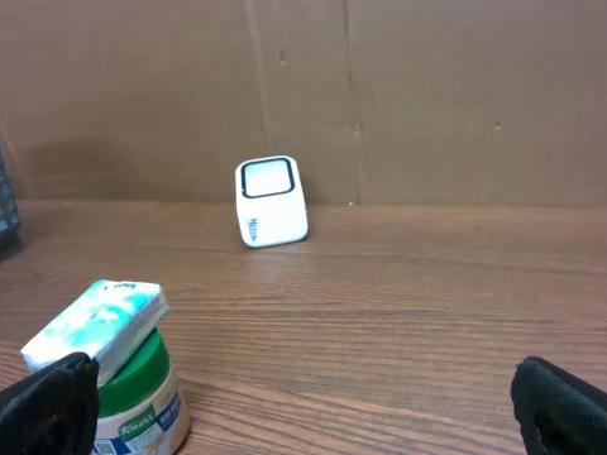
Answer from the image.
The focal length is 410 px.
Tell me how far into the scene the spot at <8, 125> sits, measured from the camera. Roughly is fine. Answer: Roughly 34 in
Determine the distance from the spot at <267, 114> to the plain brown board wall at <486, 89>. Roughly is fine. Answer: Roughly 12 in
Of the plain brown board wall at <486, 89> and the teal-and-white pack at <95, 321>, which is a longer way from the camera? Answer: The plain brown board wall
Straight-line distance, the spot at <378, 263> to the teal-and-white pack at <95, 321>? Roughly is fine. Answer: Roughly 12 in
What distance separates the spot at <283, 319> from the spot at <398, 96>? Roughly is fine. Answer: Roughly 13 in
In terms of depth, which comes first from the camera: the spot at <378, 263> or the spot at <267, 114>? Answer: The spot at <378, 263>
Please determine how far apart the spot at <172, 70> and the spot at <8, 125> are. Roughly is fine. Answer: Roughly 18 in
